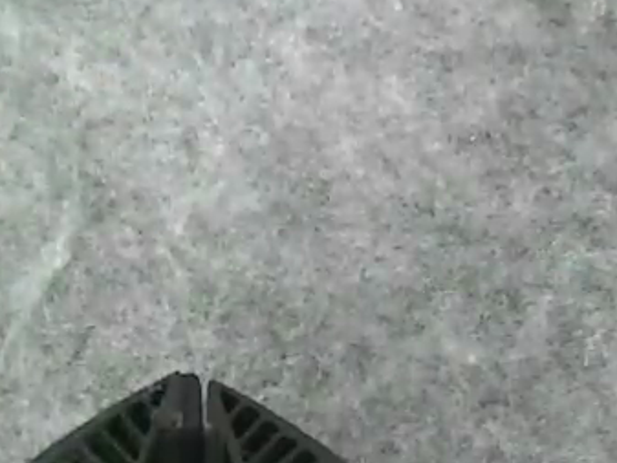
[request] What is the depth value of the spot at (x=467, y=138) in metres? Leave out the unit.
[reply] 0.160
[request] What is the depth value of the spot at (x=486, y=273) in metres? Leave out the unit.
[reply] 0.155
[request] What is the depth value of the spot at (x=487, y=187) in metres? Leave out the unit.
[reply] 0.159
[request] What is the depth value of the spot at (x=125, y=224) in metres? Leave out the unit.
[reply] 0.148
[request] What is the depth value of the spot at (x=592, y=44) in metres? Leave out the unit.
[reply] 0.168
[request] What is the depth value of the spot at (x=484, y=421) in metres? Leave out the unit.
[reply] 0.149
[request] How much distance separates the camera from the spot at (x=11, y=430) in metres? Leave out the unit.
[reply] 0.138
